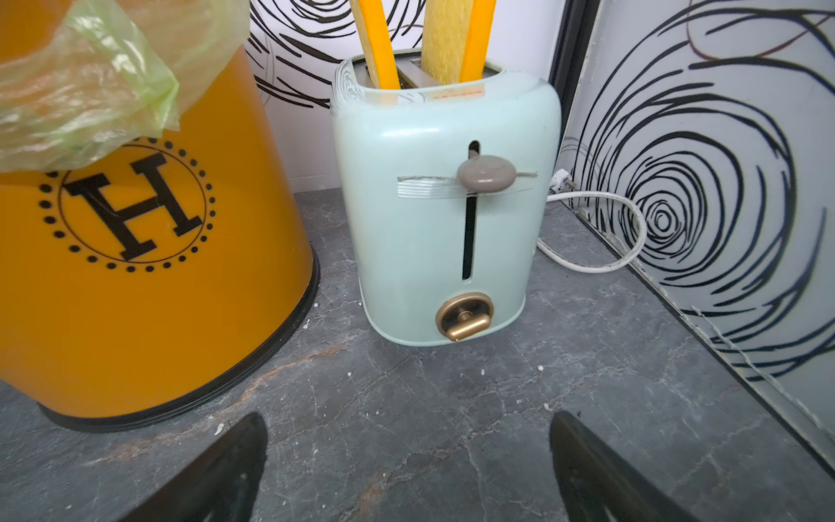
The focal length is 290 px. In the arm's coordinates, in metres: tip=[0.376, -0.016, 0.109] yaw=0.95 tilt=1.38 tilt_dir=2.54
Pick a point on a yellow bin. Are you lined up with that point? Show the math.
Yellow bin: at (161, 267)
Going straight down, the gripper lands at: (423, 519)
Error right in the picture ≈ -0.137 m
Error up in the picture ≈ 0.076 m
Picture right, in the arm's axes = (cos(yaw), sin(yaw)) = (cos(0.95), sin(0.95)) = (0.582, 0.813)
Picture up, in the arm's axes = (-sin(yaw), cos(yaw)) = (-0.813, 0.582)
Move = error right × picture right + error up × picture up = -0.137 × (0.582, 0.813) + 0.076 × (-0.813, 0.582) = (-0.142, -0.067) m
Target = tip + move = (0.376, -0.016) + (-0.142, -0.067) = (0.234, -0.083) m
Length of the move = √((-0.142)² + (-0.067)²) = 0.157 m
Lined up (within 0.02 m)? 0.157 ≥ 0.02, so no
